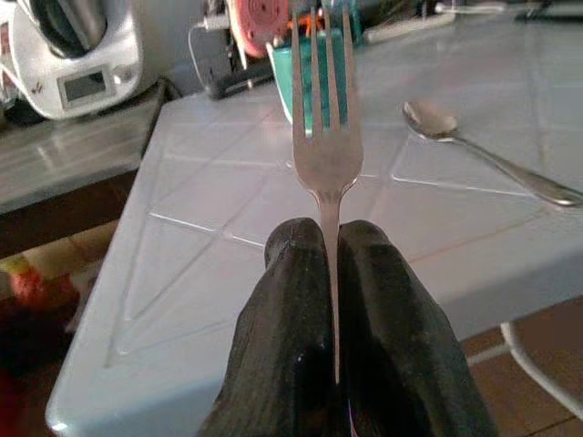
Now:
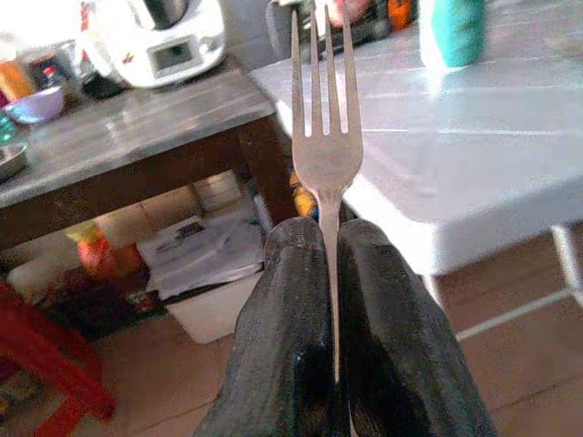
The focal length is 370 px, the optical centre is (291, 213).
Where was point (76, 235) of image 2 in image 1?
[6, 267]
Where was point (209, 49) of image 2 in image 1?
[123, 80]
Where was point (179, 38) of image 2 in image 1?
[92, 67]
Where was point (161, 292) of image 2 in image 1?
hidden
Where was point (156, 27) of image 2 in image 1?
[67, 55]
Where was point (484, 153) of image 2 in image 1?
[225, 282]
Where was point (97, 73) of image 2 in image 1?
[19, 99]
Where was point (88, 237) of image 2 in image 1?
[18, 269]
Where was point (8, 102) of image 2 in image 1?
out of view
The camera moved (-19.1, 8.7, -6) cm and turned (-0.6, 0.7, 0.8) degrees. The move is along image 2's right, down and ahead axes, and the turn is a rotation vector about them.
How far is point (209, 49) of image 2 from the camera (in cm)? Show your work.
Match in image 1: (123, 80)
Lens distortion: small
Corrected for the turn = (123, 80) rotated by (0.6, -0.7, -0.8) degrees = (115, 77)
Parallax in x = 115 - 209 = -94 px
Pixels from centre = 115 - 291 = -176 px
Depth = (focal length × move right - pixels from centre × move ahead) / parallax = (370 × (-19.1) - (-176) × (-6)) / (-94) = (-7067 - 1056) / (-94) = -8123 / (-94) = 86.4 cm
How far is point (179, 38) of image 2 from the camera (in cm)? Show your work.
Match in image 1: (92, 67)
Lens distortion: small
Corrected for the turn = (92, 67) rotated by (0.6, -0.7, -0.8) degrees = (83, 64)
Parallax in x = 83 - 179 = -96 px
Pixels from centre = 83 - 291 = -208 px
Depth = (focal length × move right - pixels from centre × move ahead) / parallax = (370 × (-19.1) - (-208) × (-6)) / (-96) = (-7067 - 1248) / (-96) = -8315 / (-96) = 86.6 cm
